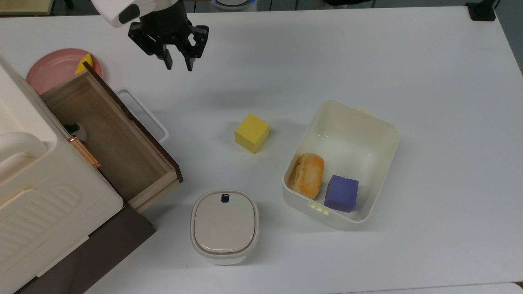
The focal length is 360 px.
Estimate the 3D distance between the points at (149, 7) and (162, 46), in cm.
12.5
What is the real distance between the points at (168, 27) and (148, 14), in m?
0.04
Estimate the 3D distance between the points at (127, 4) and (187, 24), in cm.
12.3
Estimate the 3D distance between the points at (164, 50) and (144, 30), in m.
0.07
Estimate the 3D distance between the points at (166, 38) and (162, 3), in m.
0.11
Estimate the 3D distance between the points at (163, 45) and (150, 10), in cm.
13.1
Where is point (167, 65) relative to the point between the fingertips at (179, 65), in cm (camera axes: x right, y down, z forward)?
-2.1, 0.4, -1.4
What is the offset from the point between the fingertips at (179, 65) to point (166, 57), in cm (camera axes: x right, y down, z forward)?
-1.9, -0.8, -2.9
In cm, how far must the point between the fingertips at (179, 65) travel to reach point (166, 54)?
3.7
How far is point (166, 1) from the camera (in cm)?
51.2
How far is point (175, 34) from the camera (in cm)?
60.5
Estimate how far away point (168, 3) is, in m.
0.52
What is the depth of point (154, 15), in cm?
53.6
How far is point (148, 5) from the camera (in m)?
0.51
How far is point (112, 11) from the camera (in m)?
0.49
